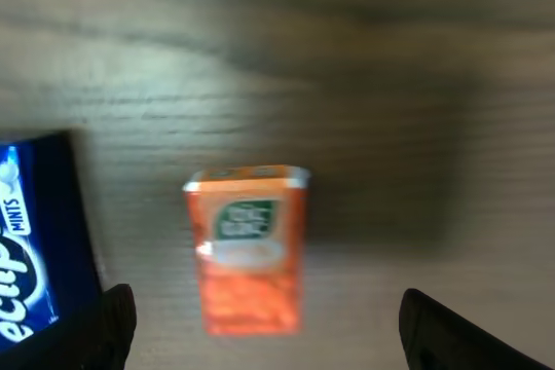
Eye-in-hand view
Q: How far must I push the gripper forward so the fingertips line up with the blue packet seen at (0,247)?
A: 1.3cm
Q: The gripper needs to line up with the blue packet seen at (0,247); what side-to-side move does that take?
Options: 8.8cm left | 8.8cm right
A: 8.8cm left
